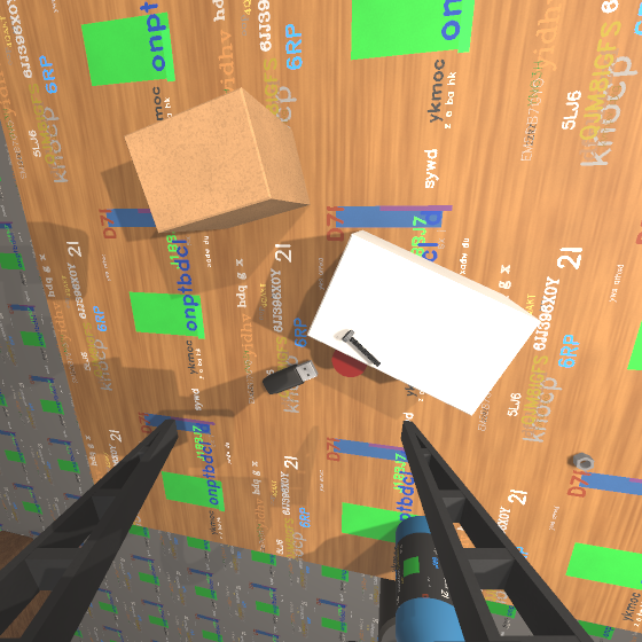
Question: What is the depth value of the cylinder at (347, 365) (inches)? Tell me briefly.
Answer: Around 8.4 in.

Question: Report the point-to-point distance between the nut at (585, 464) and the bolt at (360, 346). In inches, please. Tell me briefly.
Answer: Around 7.3 in, point to point.

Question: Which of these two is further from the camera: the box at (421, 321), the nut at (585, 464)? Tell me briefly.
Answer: The nut is farther.

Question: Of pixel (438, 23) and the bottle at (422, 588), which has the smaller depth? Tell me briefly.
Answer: pixel (438, 23)

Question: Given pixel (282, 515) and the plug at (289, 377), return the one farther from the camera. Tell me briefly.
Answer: The more distant is pixel (282, 515).

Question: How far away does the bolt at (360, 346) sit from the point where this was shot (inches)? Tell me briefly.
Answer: Somewhere near 6.5 in.

